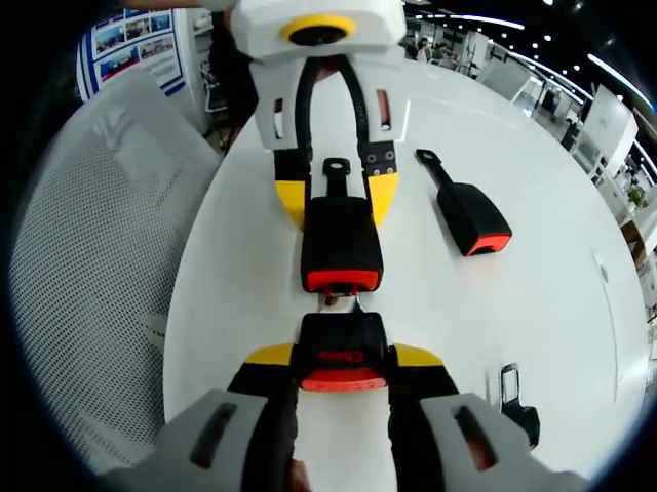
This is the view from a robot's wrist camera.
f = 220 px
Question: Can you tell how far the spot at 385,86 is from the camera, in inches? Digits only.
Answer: 4.0

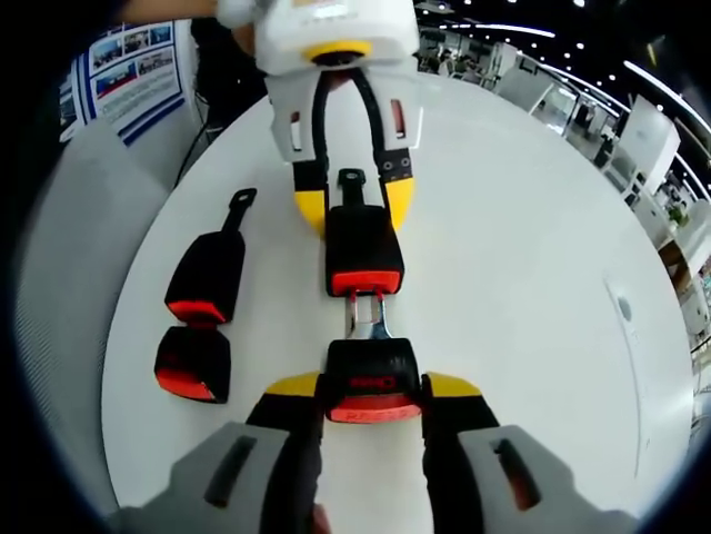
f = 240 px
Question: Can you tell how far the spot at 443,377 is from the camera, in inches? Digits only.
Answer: 3.8

